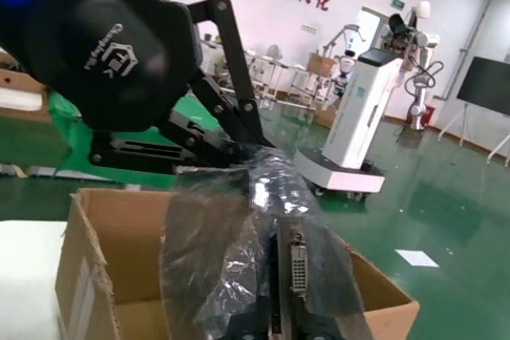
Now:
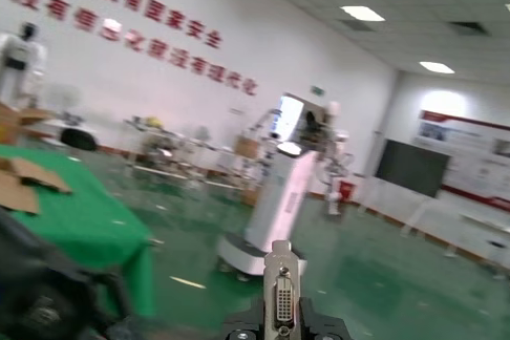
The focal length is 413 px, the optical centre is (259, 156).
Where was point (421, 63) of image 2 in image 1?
out of view
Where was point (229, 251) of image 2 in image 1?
[305, 165]
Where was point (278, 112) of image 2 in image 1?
[355, 28]
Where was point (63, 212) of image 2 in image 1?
hidden
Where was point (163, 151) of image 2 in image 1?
hidden
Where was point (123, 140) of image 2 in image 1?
hidden
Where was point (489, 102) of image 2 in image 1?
out of view
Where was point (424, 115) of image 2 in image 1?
out of view
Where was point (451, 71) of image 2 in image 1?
out of view
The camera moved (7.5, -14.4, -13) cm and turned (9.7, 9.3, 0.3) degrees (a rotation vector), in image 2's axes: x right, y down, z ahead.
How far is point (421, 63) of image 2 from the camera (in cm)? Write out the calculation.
In image 1: out of view, so can't triangulate
Depth ≈ 771.6 cm
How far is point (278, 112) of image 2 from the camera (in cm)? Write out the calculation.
In image 1: (355, 28)
Lens distortion: small
Corrected for the turn = (355, 28) rotated by (-9.7, -9.3, -0.3) degrees = (284, 103)
Parallax in y = 103 - 112 = -9 px, too small to triangulate
Depth ≈ 718.6 cm
